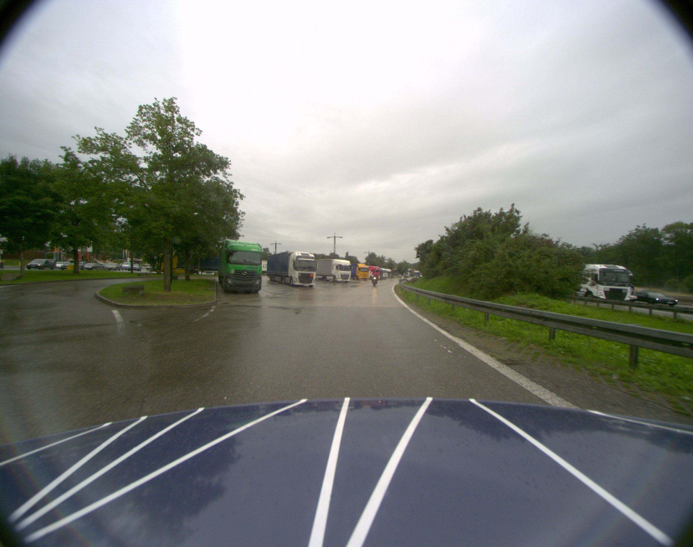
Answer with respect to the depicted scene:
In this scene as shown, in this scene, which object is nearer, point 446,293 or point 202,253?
point 446,293

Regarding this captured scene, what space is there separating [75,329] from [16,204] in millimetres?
23848

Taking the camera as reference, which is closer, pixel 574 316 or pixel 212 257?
pixel 574 316

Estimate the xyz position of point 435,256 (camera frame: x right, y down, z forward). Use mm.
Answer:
(9731, -2185, 26872)

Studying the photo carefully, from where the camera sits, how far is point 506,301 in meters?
9.74

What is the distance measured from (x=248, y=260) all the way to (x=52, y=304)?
33.3 feet

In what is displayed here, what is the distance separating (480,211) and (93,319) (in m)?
18.3

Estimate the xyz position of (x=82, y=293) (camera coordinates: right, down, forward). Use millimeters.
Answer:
(-16063, 1059, 14716)

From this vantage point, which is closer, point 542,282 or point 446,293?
point 542,282

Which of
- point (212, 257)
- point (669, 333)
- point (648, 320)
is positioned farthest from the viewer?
point (212, 257)

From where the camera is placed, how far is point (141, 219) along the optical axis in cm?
1139

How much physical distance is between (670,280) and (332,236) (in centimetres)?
10877

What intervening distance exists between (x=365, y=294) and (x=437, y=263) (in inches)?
457

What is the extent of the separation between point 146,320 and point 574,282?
1604 centimetres

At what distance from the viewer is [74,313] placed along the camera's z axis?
934 cm

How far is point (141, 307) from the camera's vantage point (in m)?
10.1

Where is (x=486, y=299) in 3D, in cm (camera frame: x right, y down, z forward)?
(630, 105, 1109)

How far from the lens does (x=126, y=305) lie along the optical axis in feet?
34.1

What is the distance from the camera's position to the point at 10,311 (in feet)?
31.3

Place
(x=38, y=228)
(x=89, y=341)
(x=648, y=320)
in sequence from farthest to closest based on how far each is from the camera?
(x=38, y=228) → (x=648, y=320) → (x=89, y=341)

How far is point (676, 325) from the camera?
37.9 ft

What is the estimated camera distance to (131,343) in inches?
231

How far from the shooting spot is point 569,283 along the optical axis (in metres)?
9.95
